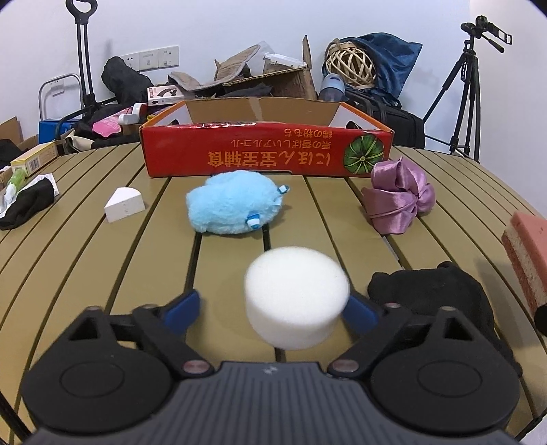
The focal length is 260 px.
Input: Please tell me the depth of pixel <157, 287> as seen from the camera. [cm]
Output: ~17 centimeters
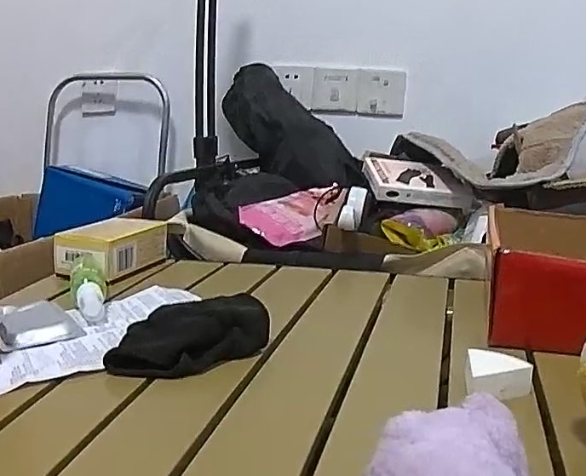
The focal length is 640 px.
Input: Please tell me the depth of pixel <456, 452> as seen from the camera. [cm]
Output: ~12 centimeters
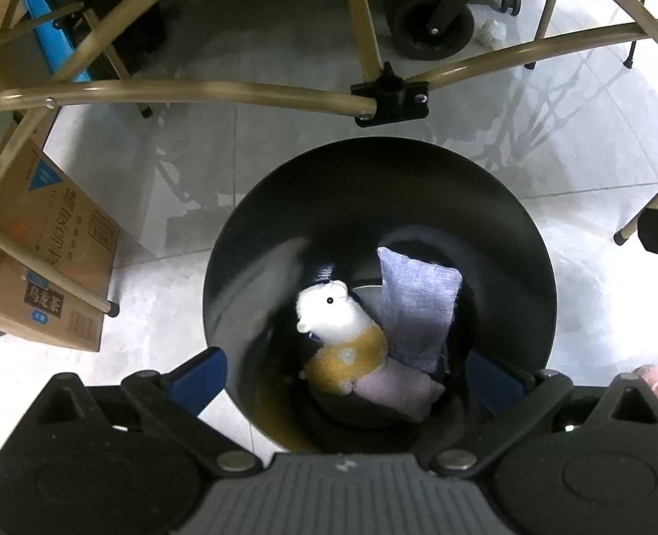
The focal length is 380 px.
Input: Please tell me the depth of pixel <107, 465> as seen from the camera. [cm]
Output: ~5 centimeters
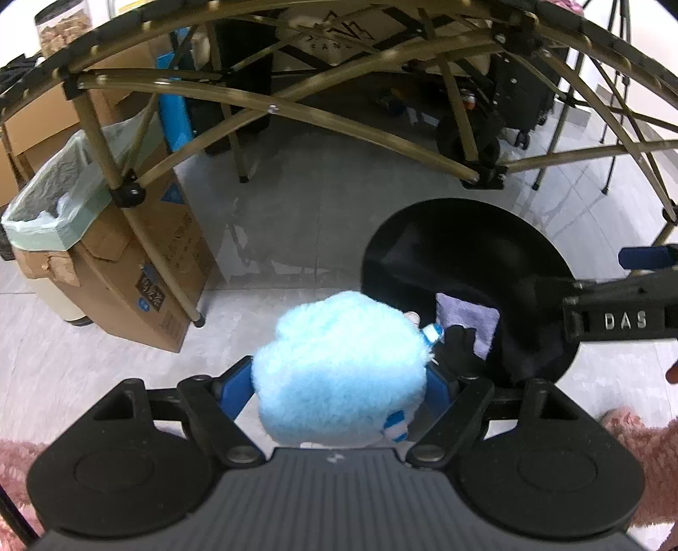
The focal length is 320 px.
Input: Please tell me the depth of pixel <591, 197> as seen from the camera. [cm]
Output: ~77 centimeters
